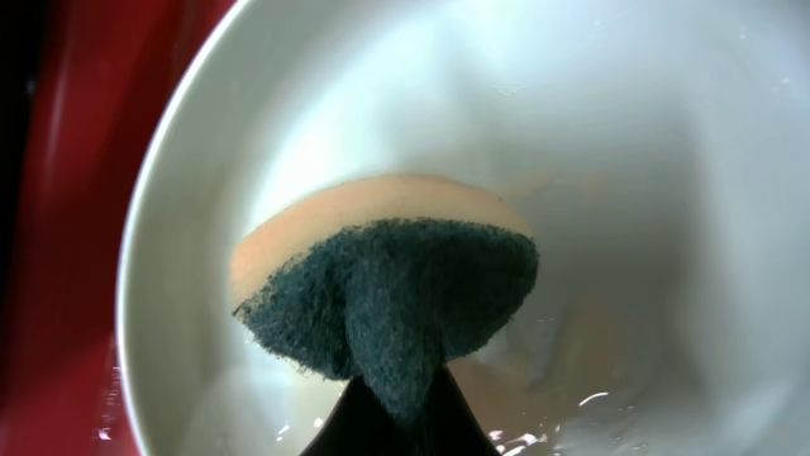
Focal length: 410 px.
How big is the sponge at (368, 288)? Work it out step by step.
Real span ≈ 5.2 cm
Opposite edges: (308, 367), (452, 181)
Apparent span = √((452 - 308)² + (367 - 181)²) = 235 px
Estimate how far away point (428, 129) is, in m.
0.087
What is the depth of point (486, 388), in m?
0.101
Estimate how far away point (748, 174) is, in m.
0.098
